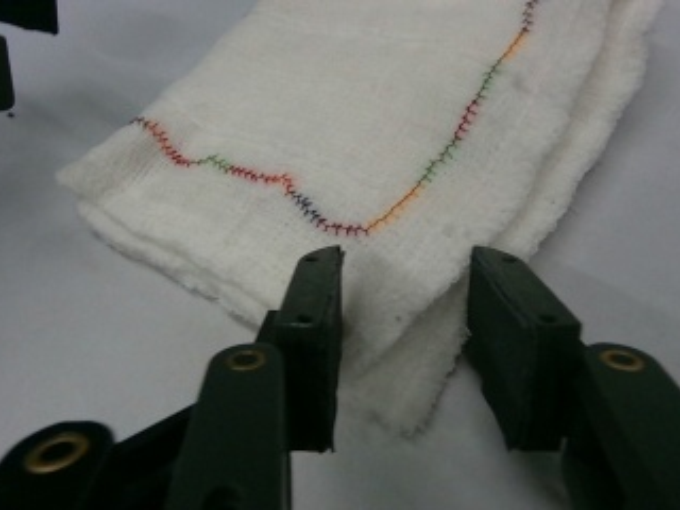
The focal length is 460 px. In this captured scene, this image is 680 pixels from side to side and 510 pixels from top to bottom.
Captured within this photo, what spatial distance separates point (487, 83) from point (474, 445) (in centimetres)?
8.8

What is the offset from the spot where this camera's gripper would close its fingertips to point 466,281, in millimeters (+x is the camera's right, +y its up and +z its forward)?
(10, 1, -21)

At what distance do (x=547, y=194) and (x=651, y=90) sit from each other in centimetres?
6.3

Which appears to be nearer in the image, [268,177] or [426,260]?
[426,260]

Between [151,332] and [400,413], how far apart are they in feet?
0.26

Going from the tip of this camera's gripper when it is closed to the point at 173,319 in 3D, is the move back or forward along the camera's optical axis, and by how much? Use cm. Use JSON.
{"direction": "forward", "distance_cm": 2.7}

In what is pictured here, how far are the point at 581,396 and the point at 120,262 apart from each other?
14.4 centimetres

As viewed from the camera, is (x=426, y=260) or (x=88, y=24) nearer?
(x=426, y=260)

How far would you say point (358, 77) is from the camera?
0.418ft

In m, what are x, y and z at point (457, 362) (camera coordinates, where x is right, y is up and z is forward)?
(0.024, -0.022, 0.092)

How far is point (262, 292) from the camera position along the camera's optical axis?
0.344 feet

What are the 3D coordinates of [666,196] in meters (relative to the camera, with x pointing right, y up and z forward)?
(0.080, 0.014, 0.108)

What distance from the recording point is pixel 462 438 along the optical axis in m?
0.10

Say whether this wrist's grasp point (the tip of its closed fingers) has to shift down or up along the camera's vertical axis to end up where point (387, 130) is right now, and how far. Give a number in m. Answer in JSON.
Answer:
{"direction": "up", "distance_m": 0.036}

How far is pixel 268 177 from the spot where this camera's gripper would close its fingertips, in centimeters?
4.4

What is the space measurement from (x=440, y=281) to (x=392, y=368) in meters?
0.02

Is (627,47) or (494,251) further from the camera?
(627,47)

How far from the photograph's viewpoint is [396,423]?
103 mm

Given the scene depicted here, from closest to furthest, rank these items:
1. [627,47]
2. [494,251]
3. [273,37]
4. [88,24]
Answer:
1. [494,251]
2. [627,47]
3. [273,37]
4. [88,24]

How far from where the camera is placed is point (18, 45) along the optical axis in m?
0.27

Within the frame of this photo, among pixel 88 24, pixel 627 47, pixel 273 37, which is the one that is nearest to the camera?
pixel 627 47

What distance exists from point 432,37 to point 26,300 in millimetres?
158

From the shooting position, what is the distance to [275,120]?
0.435 ft

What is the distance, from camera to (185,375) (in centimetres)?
12.9

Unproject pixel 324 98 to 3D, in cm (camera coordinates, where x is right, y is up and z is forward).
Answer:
(-0.4, 4.3, 12.9)

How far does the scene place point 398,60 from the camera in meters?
0.12

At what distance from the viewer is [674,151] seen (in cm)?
11.3
